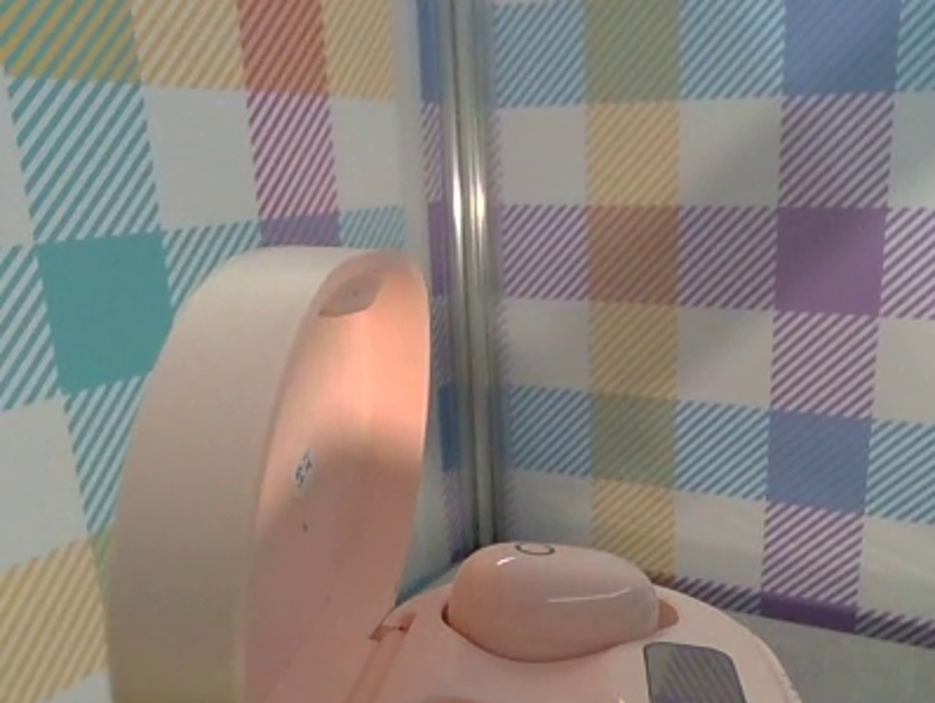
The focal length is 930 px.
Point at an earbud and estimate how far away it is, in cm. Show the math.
Pixel: (550, 598)
Edge pixels: (447, 603), (658, 603)
Size in pixels = 658 - 447 = 211 px
Actual size ≈ 2.1 cm
Distance = focal length * actual size / size in pixels = 930 * 2.1 / 211 = 9.3 cm
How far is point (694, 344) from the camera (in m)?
0.839
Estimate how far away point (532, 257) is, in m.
0.886
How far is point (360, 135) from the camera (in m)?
0.757
